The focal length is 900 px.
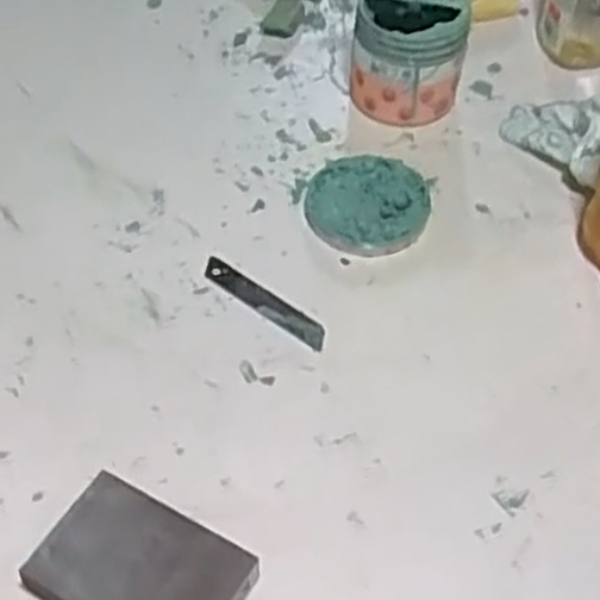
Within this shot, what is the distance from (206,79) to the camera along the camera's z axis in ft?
2.38

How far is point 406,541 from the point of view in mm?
474

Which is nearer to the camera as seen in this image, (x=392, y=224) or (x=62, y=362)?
(x=62, y=362)

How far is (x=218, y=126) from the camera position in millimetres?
685

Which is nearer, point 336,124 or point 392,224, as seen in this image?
point 392,224

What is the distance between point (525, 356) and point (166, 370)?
220 millimetres

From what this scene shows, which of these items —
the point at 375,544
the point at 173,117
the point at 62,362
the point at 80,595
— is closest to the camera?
the point at 80,595

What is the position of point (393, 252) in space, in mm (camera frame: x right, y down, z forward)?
(62, -30, 607)

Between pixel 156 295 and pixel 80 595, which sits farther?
pixel 156 295

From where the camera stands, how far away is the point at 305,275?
59.6 centimetres

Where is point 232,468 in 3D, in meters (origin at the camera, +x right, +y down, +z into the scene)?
(-0.038, 0.095, 0.499)

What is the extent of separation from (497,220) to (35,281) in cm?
31.5

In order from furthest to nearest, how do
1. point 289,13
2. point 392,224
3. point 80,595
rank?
1. point 289,13
2. point 392,224
3. point 80,595

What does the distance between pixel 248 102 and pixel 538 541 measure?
15.81 inches

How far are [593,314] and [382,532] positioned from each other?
210 mm

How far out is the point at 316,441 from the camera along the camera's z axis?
513 mm

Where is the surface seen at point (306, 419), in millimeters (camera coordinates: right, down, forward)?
(4, 70, 522)

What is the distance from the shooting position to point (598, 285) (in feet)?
1.96

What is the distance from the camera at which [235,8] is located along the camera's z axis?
774 mm

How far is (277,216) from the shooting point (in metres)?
0.63

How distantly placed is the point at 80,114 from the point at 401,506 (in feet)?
1.28

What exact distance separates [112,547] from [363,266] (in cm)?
25.6

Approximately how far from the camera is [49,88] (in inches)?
27.88
